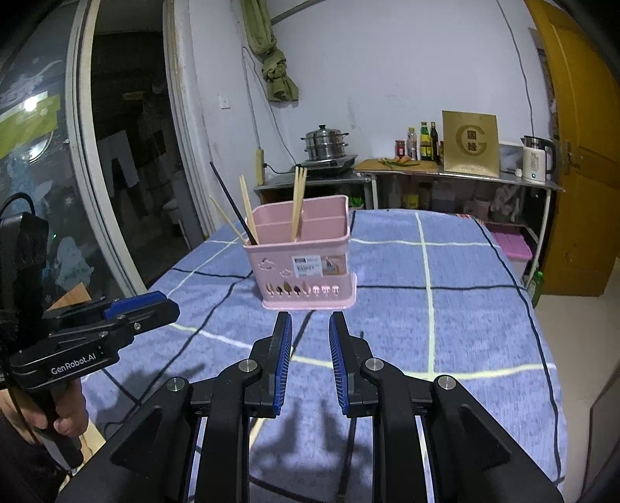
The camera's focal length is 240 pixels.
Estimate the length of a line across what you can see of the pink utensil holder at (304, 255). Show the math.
Physical size: about 15.5 cm
Opposite edges: (299, 202), (299, 309)
Size in pixels = 309 - 202 = 107 px
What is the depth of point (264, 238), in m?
0.356
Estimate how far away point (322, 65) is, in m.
1.273
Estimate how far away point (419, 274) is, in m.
0.368
